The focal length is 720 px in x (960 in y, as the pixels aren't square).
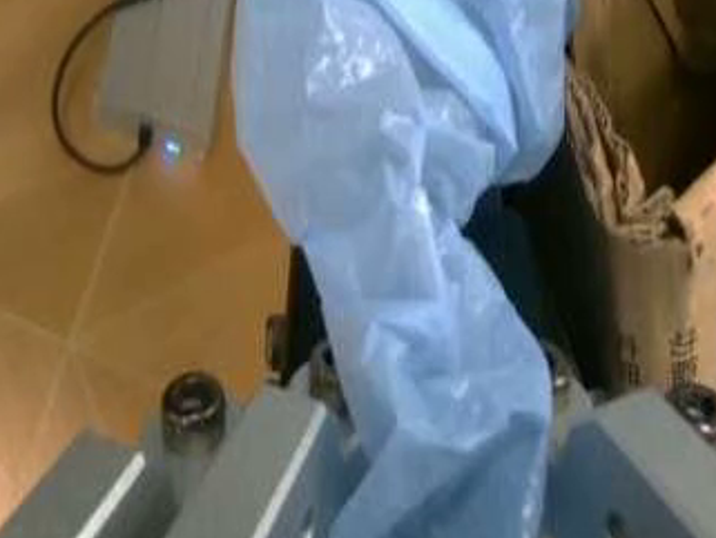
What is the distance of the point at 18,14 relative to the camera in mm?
821

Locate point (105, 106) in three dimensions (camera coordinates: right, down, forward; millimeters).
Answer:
(-282, -137, 793)

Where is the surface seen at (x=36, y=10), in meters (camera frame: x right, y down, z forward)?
(-0.382, -0.231, 0.831)

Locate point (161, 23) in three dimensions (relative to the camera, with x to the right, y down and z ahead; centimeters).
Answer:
(-23.7, -22.3, 85.0)

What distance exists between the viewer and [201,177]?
0.855 m

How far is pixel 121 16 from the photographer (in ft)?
2.724

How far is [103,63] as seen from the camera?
2.760ft

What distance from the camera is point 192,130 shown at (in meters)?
0.827

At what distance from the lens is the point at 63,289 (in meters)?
0.750

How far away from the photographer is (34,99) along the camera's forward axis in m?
0.797

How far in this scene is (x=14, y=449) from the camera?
0.688m

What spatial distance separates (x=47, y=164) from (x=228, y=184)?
204 millimetres

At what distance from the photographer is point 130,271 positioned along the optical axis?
0.784m

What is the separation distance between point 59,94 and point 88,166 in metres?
0.076
